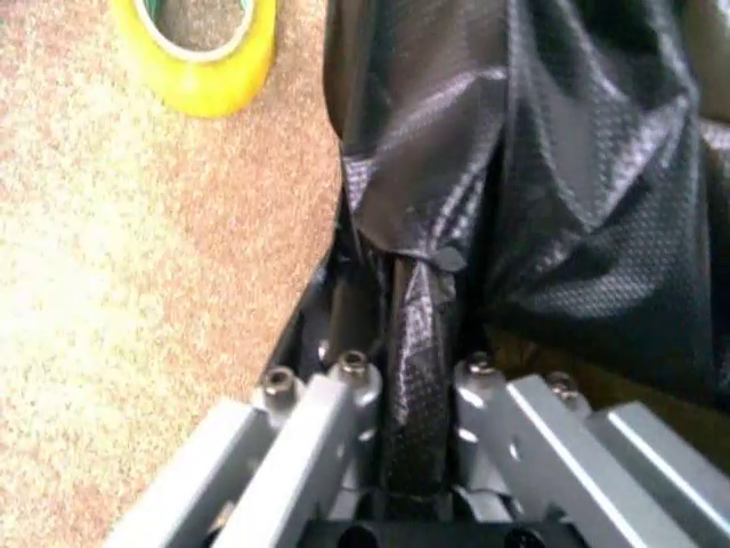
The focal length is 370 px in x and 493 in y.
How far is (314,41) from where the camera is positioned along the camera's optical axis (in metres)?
0.351

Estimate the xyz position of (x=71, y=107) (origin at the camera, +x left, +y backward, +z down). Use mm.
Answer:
(237, -297, -103)

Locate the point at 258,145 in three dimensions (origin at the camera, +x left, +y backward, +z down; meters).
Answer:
(0.095, -0.334, -0.089)

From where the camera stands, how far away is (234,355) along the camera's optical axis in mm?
320

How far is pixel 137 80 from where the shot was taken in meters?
0.311

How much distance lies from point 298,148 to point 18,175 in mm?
218

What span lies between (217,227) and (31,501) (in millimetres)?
207

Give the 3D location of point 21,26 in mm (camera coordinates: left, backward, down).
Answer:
(271, -291, -148)

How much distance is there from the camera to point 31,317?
0.932 feet

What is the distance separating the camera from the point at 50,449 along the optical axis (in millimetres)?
283

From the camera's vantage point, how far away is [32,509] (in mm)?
278

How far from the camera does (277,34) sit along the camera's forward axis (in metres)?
0.343

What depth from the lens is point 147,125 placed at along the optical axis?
0.311 metres

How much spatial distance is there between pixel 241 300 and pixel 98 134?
154mm

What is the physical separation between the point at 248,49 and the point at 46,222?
189 millimetres

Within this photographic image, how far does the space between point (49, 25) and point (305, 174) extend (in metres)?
0.220

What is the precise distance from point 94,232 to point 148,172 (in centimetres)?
5.5

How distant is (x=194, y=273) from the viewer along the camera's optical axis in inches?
12.41
